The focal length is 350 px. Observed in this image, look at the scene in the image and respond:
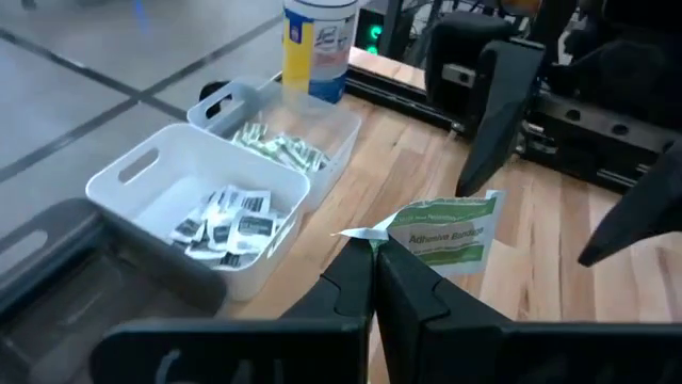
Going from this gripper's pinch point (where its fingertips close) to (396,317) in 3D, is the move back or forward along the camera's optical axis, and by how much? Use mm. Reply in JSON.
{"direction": "back", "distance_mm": 33}

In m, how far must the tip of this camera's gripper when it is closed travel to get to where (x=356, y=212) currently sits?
0.35

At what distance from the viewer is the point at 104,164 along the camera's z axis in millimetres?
1558

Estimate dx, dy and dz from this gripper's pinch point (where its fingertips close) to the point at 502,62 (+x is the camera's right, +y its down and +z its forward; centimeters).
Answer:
(6.5, -8.2, 5.3)

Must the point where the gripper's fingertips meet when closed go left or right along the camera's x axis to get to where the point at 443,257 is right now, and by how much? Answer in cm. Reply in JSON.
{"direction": "right", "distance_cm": 2.6}

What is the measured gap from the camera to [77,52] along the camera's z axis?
2.15m

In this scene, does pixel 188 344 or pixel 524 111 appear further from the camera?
pixel 524 111

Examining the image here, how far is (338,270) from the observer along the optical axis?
0.258 ft

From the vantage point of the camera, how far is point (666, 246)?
484 mm

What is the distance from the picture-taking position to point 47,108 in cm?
177.0

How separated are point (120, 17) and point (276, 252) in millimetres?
3023

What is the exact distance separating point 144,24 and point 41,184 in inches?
64.31

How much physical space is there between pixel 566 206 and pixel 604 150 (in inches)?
15.56

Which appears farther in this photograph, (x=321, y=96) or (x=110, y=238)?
(x=321, y=96)

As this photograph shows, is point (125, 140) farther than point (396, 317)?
Yes

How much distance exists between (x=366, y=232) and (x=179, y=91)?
222.4 cm

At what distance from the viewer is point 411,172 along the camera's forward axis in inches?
20.65

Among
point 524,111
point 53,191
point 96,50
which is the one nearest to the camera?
point 524,111

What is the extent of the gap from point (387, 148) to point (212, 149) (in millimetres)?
268

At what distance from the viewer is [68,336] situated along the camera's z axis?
1.031 ft

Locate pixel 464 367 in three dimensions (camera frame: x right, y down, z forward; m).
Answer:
(0.017, 0.024, 0.047)

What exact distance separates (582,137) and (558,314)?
0.30m

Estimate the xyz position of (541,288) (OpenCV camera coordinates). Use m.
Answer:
(0.240, 0.113, 0.413)

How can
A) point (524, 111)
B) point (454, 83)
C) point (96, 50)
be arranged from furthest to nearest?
point (96, 50) > point (454, 83) > point (524, 111)

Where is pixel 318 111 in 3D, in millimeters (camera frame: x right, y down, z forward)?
(-37, -123, 512)

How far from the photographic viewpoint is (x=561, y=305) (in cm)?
40.1

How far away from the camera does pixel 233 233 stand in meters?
0.37
